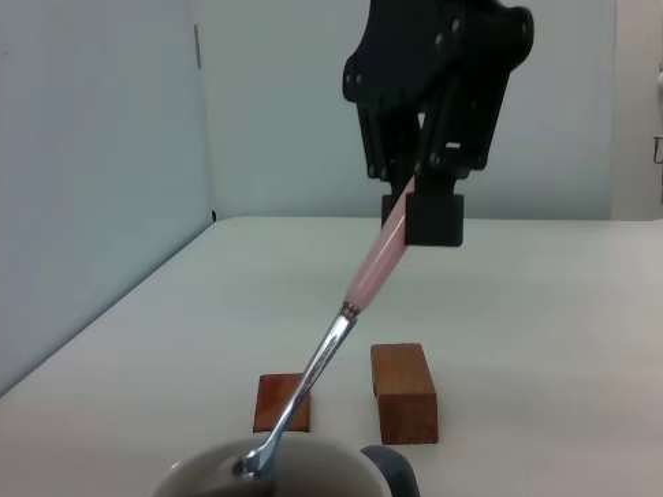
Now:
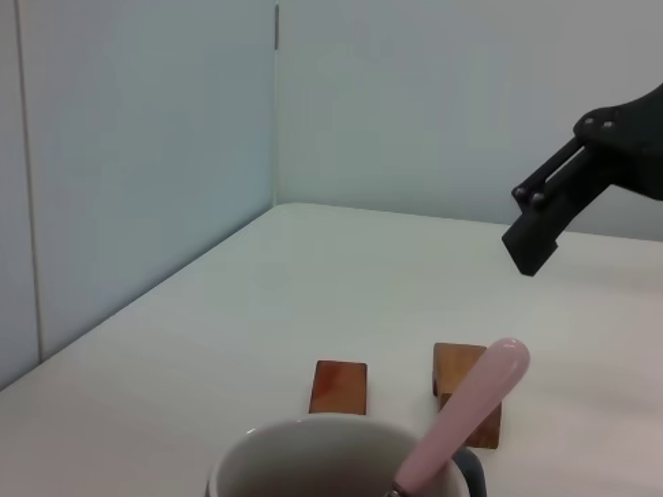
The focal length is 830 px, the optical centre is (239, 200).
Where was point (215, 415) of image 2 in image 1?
[162, 443]
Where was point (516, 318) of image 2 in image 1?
[450, 312]
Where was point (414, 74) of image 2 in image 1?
[336, 81]
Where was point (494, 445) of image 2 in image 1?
[434, 440]
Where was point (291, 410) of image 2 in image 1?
[237, 429]
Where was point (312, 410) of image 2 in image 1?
[256, 428]
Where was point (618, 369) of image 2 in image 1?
[548, 352]
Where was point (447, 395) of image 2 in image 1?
[385, 395]
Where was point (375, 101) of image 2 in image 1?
[301, 111]
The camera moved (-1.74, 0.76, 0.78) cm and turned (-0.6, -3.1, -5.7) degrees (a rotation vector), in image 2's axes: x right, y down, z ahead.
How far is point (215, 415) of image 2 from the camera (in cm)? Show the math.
In image 1: (162, 443)
Lens distortion: small
Without the rotation = (162, 443) rotated by (0.6, 3.1, 5.7) degrees = (184, 426)
Parallax in x = 184 - 215 = -31 px
Pixels from centre = 184 - 239 = -55 px
Depth = (focal length × move right - pixels from centre × move ahead) / parallax = (830 × (-1.74) - (-55) × 0.78) / (-31) = (-1444.2 - (-42.9)) / (-31) = -1401.3 / (-31) = 45.2 cm
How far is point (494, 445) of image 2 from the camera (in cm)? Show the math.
In image 1: (434, 440)
Lens distortion: small
Without the rotation = (434, 440) rotated by (0.6, 3.1, 5.7) degrees = (456, 454)
Parallax in x = 456 - 494 = -38 px
Pixels from centre = 456 - 239 = 217 px
Depth = (focal length × move right - pixels from centre × move ahead) / parallax = (830 × (-1.74) - 217 × 0.78) / (-38) = (-1444.2 - 169.26) / (-38) = -1613.46 / (-38) = 42.5 cm
